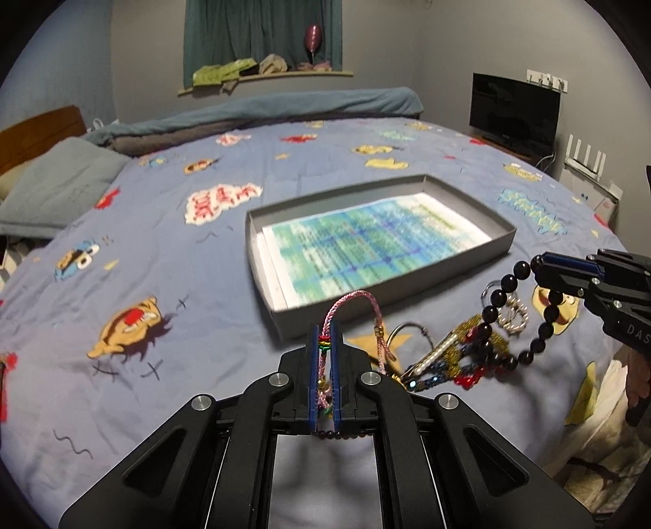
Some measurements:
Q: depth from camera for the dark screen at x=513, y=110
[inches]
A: The z-distance from the camera to the dark screen at x=513, y=110 is 39.7 inches.
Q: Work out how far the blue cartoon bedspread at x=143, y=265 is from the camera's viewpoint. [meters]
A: The z-distance from the camera to the blue cartoon bedspread at x=143, y=265 is 0.284 meters.
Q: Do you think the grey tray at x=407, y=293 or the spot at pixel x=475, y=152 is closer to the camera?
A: Between the spot at pixel x=475, y=152 and the grey tray at x=407, y=293, the nearer to the camera turns out to be the grey tray at x=407, y=293.
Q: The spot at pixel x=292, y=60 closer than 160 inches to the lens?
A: Yes.
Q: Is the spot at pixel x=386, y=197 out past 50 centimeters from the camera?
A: No.
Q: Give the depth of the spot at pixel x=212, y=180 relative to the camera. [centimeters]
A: The distance from the camera to the spot at pixel x=212, y=180 is 50.7 centimeters.
